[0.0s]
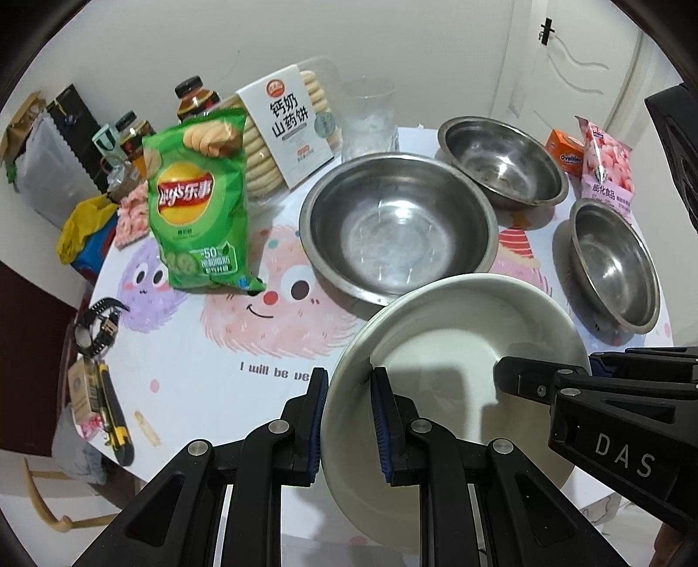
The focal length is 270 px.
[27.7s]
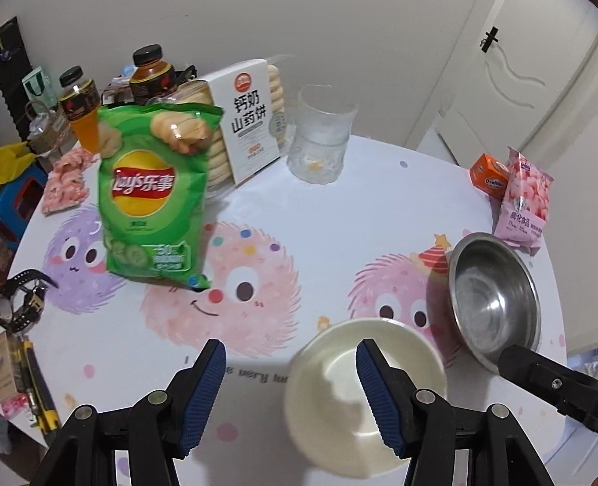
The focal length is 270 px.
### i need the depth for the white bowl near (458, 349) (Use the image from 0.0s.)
12.9 cm

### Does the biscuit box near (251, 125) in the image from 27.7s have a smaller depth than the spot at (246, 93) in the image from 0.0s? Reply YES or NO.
NO

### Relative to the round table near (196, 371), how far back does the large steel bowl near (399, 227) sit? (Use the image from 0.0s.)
3.9 cm

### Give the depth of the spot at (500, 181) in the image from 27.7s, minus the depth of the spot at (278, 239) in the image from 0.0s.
10.0 cm

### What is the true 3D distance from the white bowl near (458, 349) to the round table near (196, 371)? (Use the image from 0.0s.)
24.8 cm

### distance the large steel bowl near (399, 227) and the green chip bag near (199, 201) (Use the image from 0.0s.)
20.8 cm

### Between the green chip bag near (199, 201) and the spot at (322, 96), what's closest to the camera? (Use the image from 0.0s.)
the green chip bag near (199, 201)

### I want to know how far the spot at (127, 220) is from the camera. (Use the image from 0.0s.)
31.1 cm

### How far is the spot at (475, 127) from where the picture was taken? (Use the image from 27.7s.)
136.8 cm

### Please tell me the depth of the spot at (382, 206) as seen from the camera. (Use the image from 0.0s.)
29.1 cm

